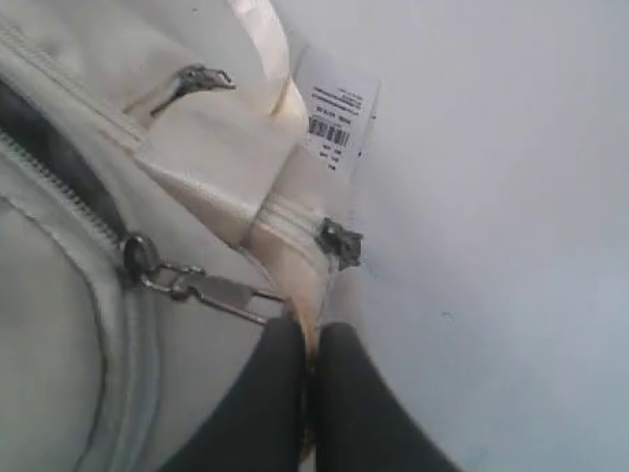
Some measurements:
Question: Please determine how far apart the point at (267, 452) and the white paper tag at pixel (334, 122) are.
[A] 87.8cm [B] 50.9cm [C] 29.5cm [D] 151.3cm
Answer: C

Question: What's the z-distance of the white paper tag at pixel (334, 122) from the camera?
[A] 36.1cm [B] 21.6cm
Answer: A

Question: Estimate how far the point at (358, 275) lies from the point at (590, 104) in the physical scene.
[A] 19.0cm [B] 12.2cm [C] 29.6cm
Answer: A

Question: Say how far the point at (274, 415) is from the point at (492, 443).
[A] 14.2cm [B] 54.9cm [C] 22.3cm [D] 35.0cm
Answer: D

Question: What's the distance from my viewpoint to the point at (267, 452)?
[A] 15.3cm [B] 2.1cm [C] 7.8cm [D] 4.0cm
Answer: C

